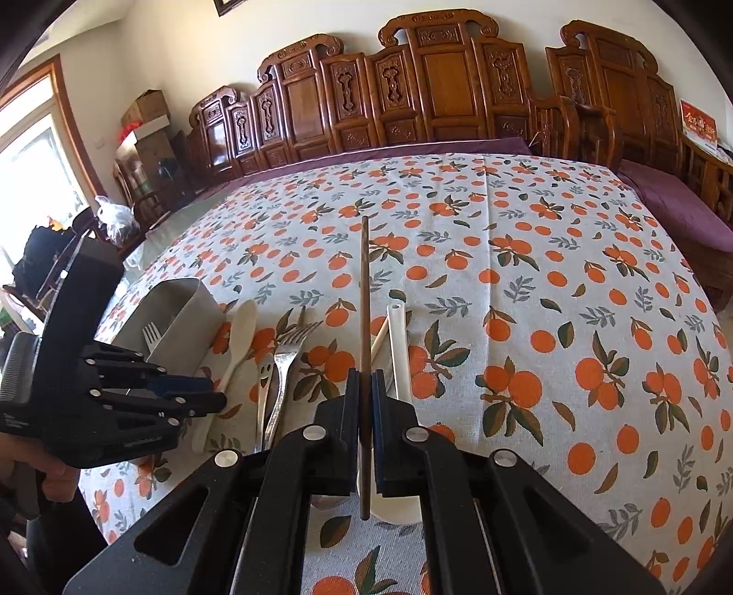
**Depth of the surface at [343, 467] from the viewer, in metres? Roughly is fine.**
0.07

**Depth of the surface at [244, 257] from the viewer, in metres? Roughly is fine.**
0.39

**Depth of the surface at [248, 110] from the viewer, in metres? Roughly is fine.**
1.23

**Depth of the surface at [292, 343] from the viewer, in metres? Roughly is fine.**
0.24

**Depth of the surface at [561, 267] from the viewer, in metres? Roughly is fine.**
0.23

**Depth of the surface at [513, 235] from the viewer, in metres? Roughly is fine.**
0.28

